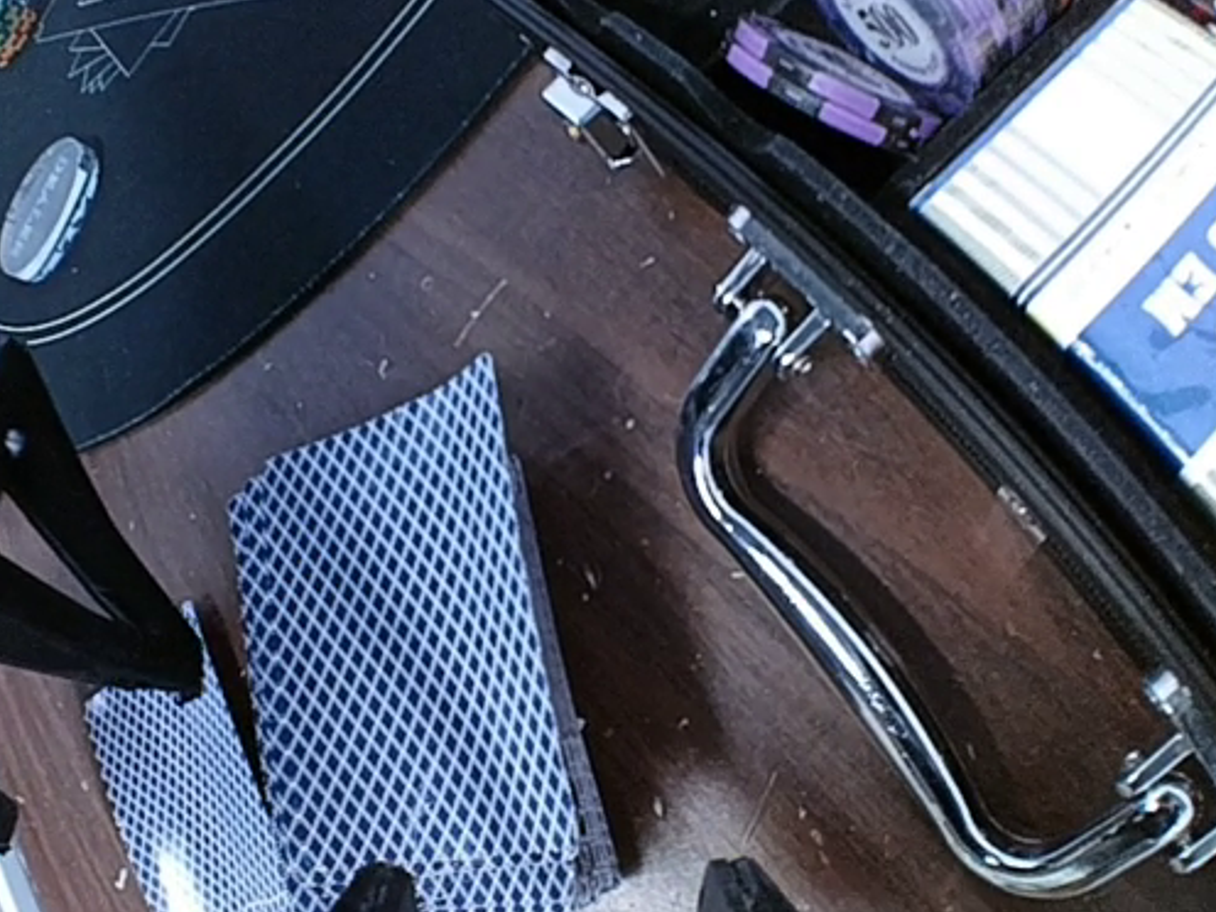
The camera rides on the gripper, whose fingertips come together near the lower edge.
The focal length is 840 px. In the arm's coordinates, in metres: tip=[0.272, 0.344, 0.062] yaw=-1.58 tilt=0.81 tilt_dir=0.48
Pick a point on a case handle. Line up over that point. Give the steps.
Case handle: pixel (1151, 822)
Spot straight below the gripper: (686, 833)
Offset right in the image ~ 0.076 m
Offset up in the image ~ 0.002 m
Image right, in the arm's axes = (cos(yaw), sin(yaw)) = (cos(-1.58), sin(-1.58)) = (-0.009, -1.000)
Image up, in the arm's axes = (-sin(yaw), cos(yaw)) = (1.000, -0.009)
Move = offset right * image right + offset up * image up = 0.076 * (-0.009, -1.000) + 0.002 * (1.000, -0.009) = (0.001, -0.076) m
New position = tip + move = (0.272, 0.344) + (0.001, -0.076) = (0.273, 0.268) m
Distance to move = sqrt(0.001**2 + (-0.076)**2) = 0.076 m
Lined up to begin with (within 0.02 m)? 0.076 >= 0.02, so no
